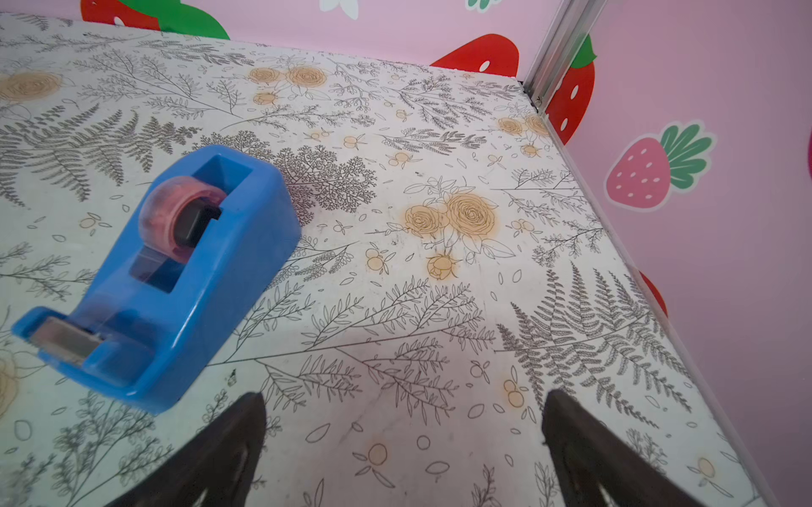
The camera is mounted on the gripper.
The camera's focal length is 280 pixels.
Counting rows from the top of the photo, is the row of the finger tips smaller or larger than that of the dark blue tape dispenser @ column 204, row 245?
Larger.
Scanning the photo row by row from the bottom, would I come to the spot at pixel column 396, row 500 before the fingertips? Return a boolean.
True.
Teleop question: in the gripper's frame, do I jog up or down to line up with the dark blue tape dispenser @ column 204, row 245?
Up.
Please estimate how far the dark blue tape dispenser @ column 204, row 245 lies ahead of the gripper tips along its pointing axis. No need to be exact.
Approx. 5 centimeters.
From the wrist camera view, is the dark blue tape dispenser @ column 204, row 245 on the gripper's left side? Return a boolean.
True
